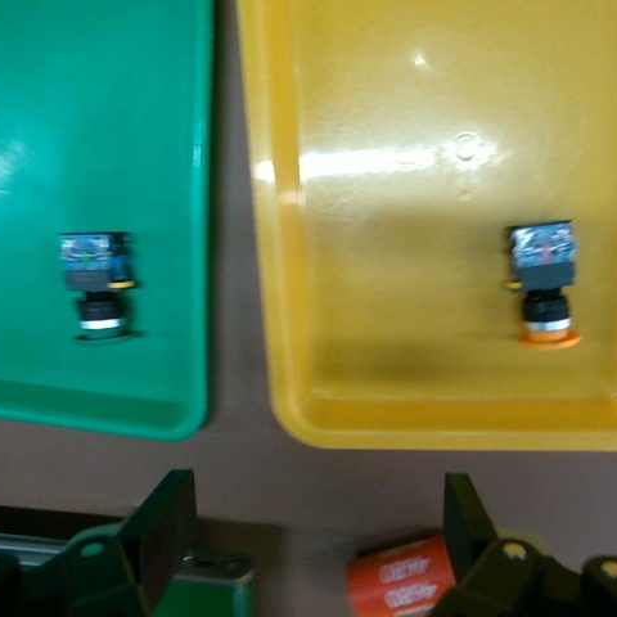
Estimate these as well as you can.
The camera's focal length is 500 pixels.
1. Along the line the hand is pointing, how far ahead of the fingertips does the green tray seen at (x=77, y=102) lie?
Around 0.194 meters.
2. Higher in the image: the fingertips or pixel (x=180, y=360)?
Pixel (x=180, y=360).
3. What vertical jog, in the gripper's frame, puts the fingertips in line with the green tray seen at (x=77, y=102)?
Up 0.180 meters.
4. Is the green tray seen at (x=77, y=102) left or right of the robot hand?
Left.
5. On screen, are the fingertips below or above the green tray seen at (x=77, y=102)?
Below.
